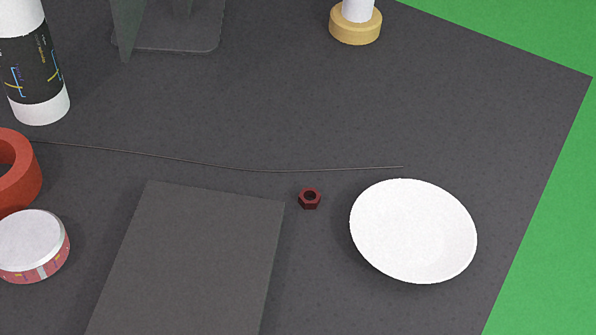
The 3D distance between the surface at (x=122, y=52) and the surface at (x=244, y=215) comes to 24.1 centimeters.
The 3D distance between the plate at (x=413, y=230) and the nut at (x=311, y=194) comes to 13.7 centimeters.
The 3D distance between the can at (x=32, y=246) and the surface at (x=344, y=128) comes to 44.0 centimeters.
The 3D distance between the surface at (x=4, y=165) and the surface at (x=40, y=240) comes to 16.8 centimeters.
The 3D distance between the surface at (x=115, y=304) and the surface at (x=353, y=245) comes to 28.6 centimeters.
